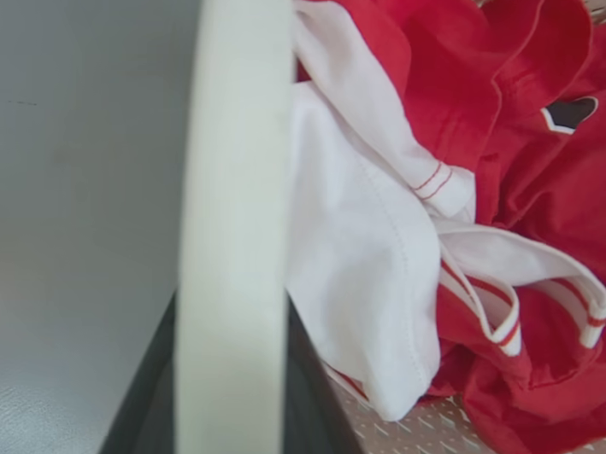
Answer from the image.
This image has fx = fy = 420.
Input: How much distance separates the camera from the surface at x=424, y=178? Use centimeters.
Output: About 14.7 cm.
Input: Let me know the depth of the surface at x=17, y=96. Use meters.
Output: Its depth is about 0.212 m.
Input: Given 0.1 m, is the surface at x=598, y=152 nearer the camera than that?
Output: No.
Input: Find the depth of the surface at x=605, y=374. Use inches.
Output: Somewhere near 6.9 in.
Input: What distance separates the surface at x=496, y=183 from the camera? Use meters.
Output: Estimated at 0.178 m.
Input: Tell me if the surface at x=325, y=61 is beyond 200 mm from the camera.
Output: No.
